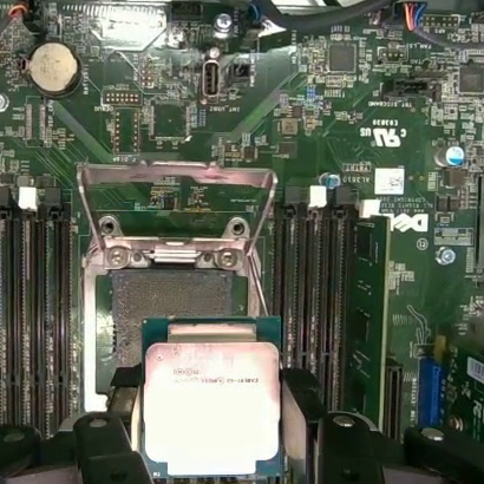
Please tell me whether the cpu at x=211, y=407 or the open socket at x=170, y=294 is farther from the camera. The open socket.
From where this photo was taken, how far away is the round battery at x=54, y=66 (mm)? ~194 millimeters.
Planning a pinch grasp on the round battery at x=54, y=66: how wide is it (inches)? ~0.8 inches.
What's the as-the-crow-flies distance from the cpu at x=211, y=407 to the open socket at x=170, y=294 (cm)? ~6.3 centimeters.
